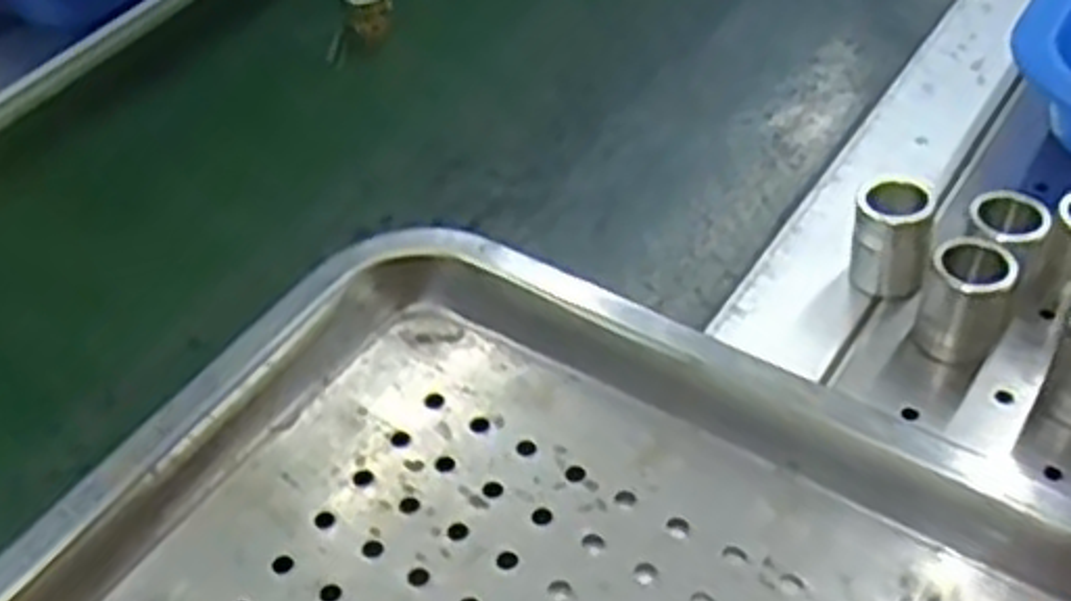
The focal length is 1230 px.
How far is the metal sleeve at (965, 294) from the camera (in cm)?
35.9
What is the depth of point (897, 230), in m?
0.367
